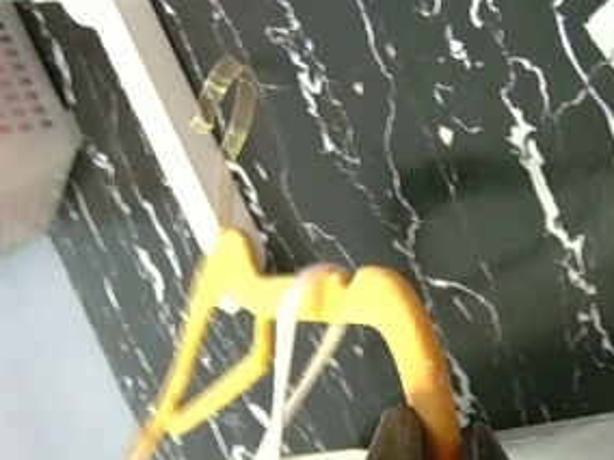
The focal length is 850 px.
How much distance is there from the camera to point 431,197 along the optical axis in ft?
0.987

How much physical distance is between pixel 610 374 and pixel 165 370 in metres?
0.463

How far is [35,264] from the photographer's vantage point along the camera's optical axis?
0.867 metres

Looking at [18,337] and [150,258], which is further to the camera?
[18,337]

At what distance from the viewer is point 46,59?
24.89 inches

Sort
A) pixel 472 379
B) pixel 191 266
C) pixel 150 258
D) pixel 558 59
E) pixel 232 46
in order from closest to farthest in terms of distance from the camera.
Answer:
pixel 558 59 → pixel 472 379 → pixel 232 46 → pixel 191 266 → pixel 150 258

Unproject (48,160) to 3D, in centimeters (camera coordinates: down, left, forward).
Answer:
(-4.4, 17.0, 61.7)

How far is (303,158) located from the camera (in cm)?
37.3

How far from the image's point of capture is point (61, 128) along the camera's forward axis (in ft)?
2.036

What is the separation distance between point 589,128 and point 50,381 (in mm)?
716

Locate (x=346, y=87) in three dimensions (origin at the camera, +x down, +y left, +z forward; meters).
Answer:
(-0.053, -0.016, 0.326)

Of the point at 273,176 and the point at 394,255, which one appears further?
the point at 273,176

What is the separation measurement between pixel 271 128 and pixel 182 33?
3.15 inches

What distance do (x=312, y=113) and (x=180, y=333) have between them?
0.280 metres

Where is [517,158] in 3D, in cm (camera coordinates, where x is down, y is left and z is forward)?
(-2.2, -6.4, 25.6)

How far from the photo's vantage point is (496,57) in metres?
0.251

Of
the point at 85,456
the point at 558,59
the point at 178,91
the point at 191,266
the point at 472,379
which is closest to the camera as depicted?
the point at 558,59

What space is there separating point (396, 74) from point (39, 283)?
0.643 m

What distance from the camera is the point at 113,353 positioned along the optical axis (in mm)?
781

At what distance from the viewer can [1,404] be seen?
0.825 m

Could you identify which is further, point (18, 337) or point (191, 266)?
point (18, 337)

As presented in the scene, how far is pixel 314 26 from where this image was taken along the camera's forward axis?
331mm

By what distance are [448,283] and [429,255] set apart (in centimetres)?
1.3
